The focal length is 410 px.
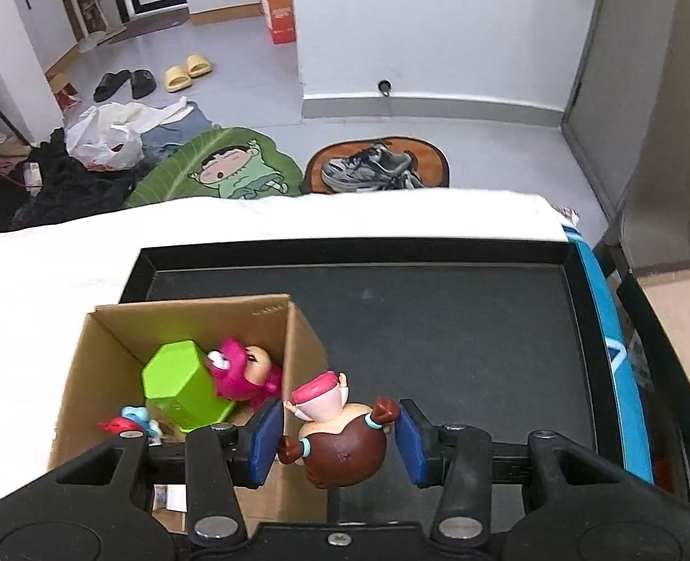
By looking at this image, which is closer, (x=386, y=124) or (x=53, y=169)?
(x=53, y=169)

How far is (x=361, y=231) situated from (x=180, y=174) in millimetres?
998

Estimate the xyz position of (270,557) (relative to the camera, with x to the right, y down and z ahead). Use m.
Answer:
(-0.011, 0.039, 0.049)

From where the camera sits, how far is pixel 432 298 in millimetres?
356

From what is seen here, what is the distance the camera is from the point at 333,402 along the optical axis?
12.9 cm

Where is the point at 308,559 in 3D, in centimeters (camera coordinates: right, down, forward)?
(-0.5, 3.9, 4.9)

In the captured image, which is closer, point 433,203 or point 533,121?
point 433,203

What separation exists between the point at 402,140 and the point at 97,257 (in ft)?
3.386

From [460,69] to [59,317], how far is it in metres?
1.299

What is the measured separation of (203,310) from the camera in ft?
0.843

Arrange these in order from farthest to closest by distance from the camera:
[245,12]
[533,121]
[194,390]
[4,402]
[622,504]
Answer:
[245,12] > [533,121] > [4,402] > [194,390] > [622,504]

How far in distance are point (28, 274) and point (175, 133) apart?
107.3 centimetres

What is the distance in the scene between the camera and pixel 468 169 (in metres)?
1.195

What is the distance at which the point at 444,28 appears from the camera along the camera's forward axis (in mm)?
1090

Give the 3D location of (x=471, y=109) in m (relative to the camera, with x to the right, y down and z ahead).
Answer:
(0.430, -0.593, 1.299)

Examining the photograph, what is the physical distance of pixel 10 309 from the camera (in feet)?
1.260

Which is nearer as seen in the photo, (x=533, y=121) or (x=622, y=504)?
(x=622, y=504)

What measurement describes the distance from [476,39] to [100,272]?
1.233 m

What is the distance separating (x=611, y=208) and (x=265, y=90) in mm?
1288

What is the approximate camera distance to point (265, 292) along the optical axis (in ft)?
1.228

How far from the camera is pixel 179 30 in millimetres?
2035

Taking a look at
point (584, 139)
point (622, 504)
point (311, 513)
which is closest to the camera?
point (622, 504)

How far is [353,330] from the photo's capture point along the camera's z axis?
13.57 inches
